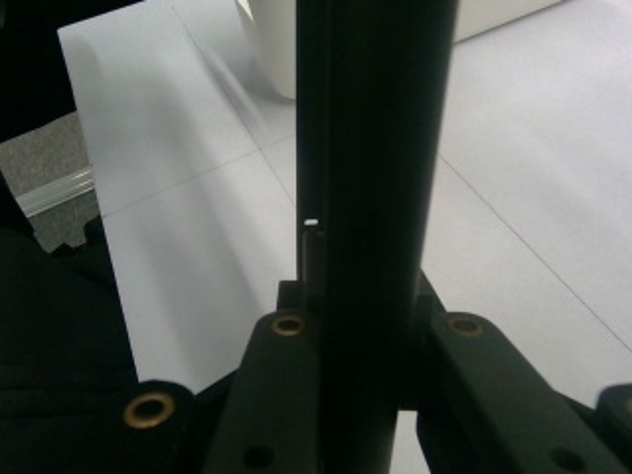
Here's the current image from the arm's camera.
Query: Point (145, 263) to point (474, 182), how far, in inches?
Result: ~7.6 inches
Query: Which is further into the scene, point (474, 182) or point (498, 70)?
Result: Point (498, 70)
Query: Let me know the depth of point (141, 265). Measure in inches.
Result: ~9.4 inches
Query: Guess how far point (145, 263) is from the lens. Measure in inches.
Result: ~9.4 inches
Query: How much distance separates the camera from point (125, 224), in inches?
Result: ~10.1 inches
Query: From the camera, how far is point (91, 356), in inches?
Result: ~9.1 inches
